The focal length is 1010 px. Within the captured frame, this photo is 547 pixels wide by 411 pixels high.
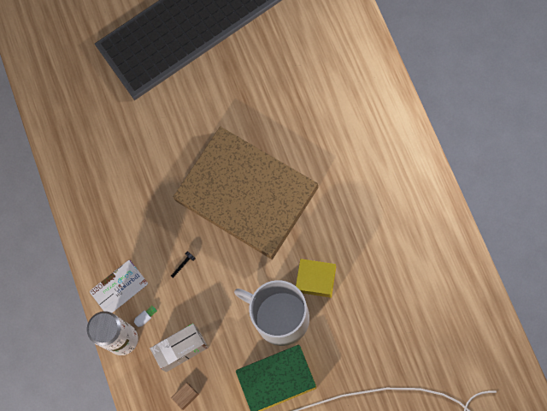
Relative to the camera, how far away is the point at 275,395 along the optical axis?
1.597 m

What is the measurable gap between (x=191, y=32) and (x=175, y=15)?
0.150 ft

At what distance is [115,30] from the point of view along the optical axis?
5.934 ft

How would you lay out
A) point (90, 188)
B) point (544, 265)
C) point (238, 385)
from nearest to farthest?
point (238, 385), point (90, 188), point (544, 265)

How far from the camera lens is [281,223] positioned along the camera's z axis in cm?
167.7

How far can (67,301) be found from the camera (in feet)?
7.811

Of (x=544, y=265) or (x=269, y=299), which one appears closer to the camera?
(x=269, y=299)

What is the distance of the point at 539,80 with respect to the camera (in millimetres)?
2427

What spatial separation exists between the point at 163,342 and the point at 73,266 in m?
0.222

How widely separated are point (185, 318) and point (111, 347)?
0.154 m

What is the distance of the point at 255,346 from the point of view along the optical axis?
1657mm

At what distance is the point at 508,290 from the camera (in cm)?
230.4

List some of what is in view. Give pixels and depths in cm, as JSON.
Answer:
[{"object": "card", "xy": [119, 287], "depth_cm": 170.0}, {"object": "mug", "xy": [278, 312], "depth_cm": 166.4}]

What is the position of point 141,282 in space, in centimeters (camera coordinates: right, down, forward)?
(-22.1, 12.9, 169.9)

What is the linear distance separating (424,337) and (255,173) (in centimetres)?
38.7

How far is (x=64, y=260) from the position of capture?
2.407 m

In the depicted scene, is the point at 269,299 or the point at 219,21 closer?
the point at 269,299

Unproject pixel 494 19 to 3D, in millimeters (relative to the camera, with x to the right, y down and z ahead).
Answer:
(539, -454, 2477)
